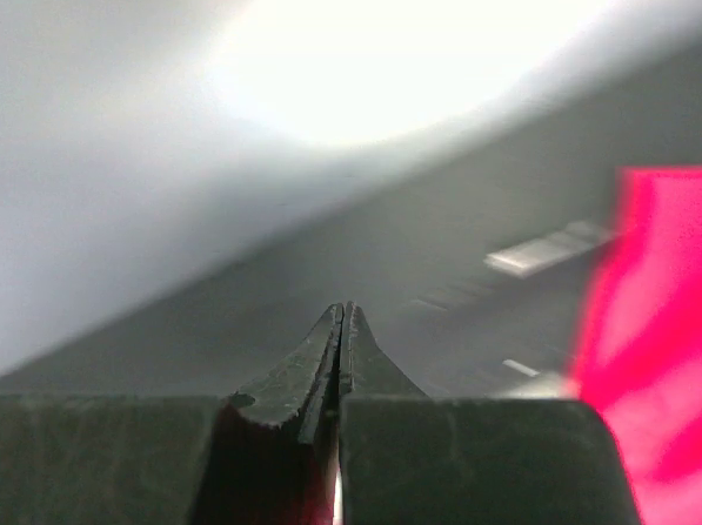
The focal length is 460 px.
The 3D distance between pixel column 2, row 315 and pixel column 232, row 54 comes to 150 mm.
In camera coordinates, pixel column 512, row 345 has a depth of 205 mm.
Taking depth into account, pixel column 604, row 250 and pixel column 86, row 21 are 222 mm apart.
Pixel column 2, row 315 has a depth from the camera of 203 mm.
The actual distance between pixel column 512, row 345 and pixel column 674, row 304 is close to 73 mm.
